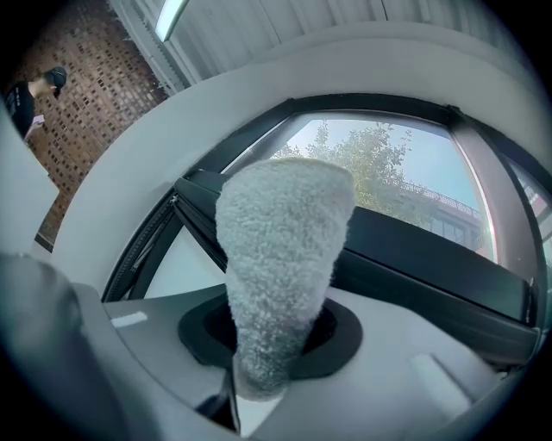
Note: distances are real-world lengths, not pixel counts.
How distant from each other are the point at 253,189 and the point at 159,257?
0.472 meters

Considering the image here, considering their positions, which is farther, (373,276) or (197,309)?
(373,276)

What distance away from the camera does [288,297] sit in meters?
0.059

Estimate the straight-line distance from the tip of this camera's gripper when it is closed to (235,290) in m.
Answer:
0.047

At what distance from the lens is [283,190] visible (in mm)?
63

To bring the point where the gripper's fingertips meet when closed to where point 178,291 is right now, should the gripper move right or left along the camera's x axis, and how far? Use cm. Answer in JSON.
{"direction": "left", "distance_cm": 23.2}

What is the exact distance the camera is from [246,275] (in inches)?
2.48

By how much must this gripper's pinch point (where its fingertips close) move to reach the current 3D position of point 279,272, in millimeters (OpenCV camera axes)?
(9, -27, -46)

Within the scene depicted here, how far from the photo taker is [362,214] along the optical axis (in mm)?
116

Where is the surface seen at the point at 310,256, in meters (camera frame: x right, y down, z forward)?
(0.017, 0.019, 0.062)

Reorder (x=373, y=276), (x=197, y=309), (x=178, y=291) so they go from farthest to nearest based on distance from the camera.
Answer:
1. (x=178, y=291)
2. (x=373, y=276)
3. (x=197, y=309)

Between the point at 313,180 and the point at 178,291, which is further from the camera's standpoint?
the point at 178,291

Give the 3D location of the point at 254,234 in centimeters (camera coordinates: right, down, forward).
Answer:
(-1.1, 0.8, 6.4)

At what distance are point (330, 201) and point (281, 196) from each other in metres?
0.026

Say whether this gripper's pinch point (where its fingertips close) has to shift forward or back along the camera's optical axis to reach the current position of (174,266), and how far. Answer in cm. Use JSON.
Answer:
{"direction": "forward", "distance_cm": 19.0}

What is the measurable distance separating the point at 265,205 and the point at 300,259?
3.2 cm

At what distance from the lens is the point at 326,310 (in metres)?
0.062

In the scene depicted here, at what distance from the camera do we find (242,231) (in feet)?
0.217

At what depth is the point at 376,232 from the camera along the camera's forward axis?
0.105m

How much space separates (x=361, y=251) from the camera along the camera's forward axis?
10.2cm

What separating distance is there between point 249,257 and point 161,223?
0.430 metres

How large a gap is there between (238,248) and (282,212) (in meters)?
0.030

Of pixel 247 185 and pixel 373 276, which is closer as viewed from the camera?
pixel 247 185

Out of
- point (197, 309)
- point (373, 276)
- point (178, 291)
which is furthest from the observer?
point (178, 291)

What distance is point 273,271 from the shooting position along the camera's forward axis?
60 millimetres

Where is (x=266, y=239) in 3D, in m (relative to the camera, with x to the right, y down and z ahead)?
(-0.005, 0.010, 0.063)

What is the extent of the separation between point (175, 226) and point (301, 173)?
17.38 inches
